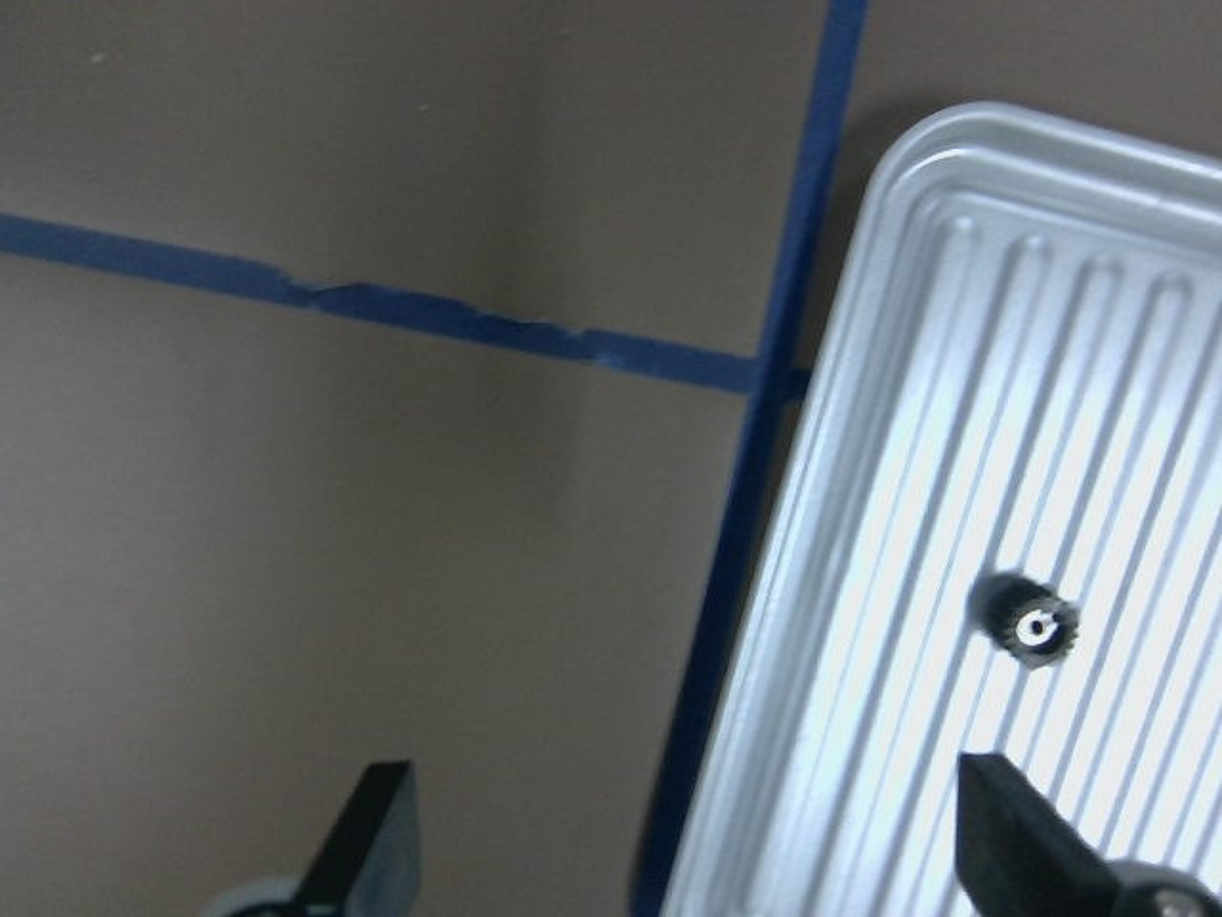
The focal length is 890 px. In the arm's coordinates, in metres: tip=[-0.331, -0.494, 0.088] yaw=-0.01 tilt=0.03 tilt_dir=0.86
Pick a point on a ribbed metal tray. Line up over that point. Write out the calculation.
Ribbed metal tray: at (1016, 400)
Going straight down, the gripper lands at: (652, 633)
Error right in the image ≈ 0.100 m
Error up in the image ≈ 0.063 m
Image right, in the arm's axes = (cos(yaw), sin(yaw)) = (cos(-0.01), sin(-0.01)) = (1.000, -0.010)
Image up, in the arm's axes = (-sin(yaw), cos(yaw)) = (0.010, 1.000)
Move = error right × image right + error up × image up = 0.100 × (1.000, -0.010) + 0.063 × (0.010, 1.000) = (0.101, 0.062) m
Target = tip + move = (-0.331, -0.494) + (0.101, 0.062) = (-0.230, -0.432) m
Length of the move = √(0.101² + 0.062²) = 0.119 m
Lined up before the move (within 0.02 m)? 0.119 ≥ 0.02, so no
